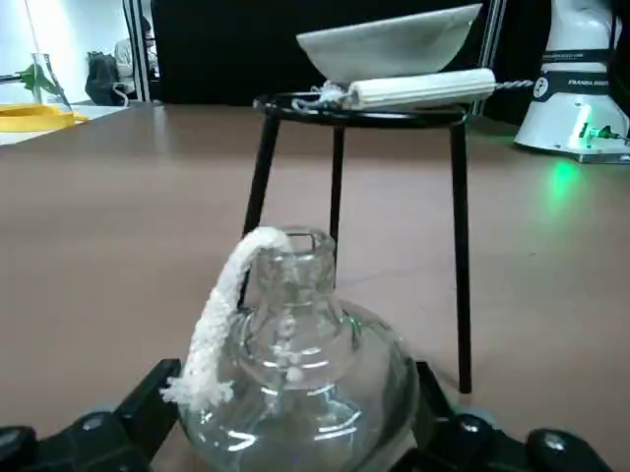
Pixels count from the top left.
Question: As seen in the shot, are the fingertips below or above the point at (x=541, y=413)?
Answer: Above.

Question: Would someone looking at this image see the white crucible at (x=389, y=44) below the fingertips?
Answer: No.

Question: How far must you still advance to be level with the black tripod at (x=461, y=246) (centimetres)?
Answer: 0.8 cm.

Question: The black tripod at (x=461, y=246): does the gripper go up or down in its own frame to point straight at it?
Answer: Up.

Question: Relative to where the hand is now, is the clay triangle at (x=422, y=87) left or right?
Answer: Right.

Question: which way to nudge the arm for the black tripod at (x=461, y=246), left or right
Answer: Right.

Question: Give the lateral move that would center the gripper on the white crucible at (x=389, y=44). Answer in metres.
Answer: 0.032 m to the right.

